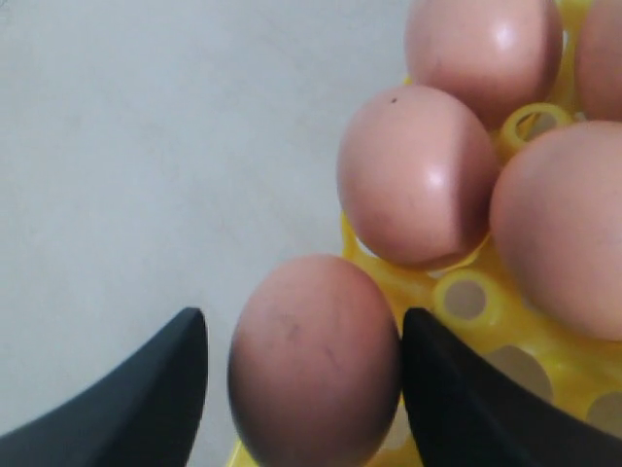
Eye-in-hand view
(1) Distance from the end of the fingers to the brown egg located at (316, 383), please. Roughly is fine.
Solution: 2 centimeters
